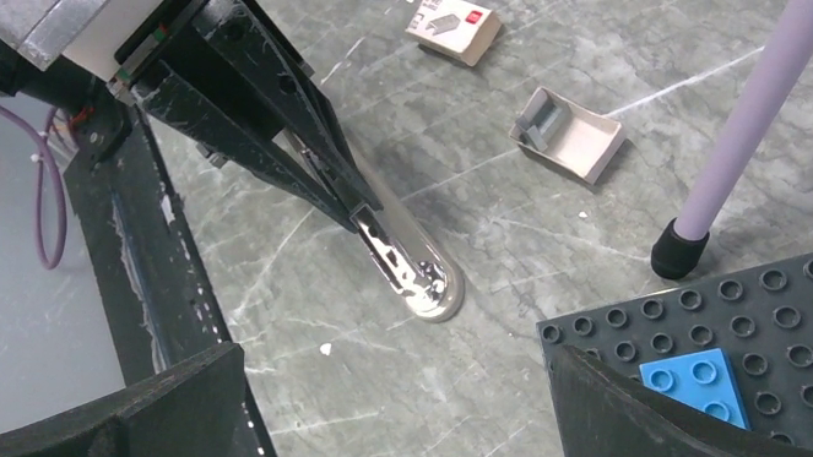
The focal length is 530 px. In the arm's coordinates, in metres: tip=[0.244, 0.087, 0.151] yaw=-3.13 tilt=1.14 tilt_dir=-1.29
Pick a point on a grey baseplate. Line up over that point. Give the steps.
Grey baseplate: pixel (774, 313)
Going straight down, the gripper lands at: (551, 376)
Gap right in the image ~ 0.098 m
Gap up in the image ~ 0.023 m
Image right, in the arm's axes = (cos(yaw), sin(yaw)) = (cos(-3.13), sin(-3.13)) = (-1.000, -0.012)
Image up, in the arm's axes = (-sin(yaw), cos(yaw)) = (0.012, -1.000)
Move = gap right * image right + gap up * image up = 0.098 * (-1.000, -0.012) + 0.023 * (0.012, -1.000) = (-0.098, -0.024) m
Goal = tip + move = (0.244, 0.087) + (-0.098, -0.024) = (0.146, 0.063) m
Length of the move = sqrt((-0.098)**2 + (-0.024)**2) = 0.101 m
Lined up before moving (within 0.02 m)? 0.101 >= 0.02, so no
